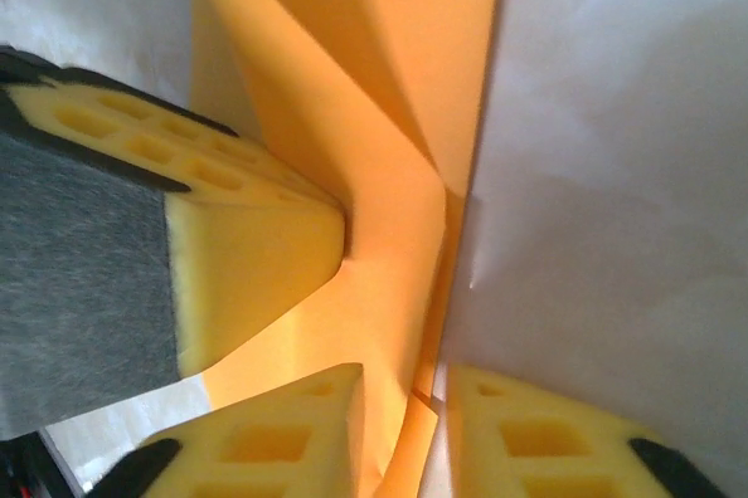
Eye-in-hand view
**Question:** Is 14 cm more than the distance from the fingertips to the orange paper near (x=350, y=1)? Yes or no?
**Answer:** Yes.

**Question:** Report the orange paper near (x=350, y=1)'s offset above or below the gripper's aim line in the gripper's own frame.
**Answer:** Up: 6.6 cm.

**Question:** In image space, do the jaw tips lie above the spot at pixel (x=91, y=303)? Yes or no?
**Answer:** No.

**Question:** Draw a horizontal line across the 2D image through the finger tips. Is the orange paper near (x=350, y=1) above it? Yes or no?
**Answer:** Yes.

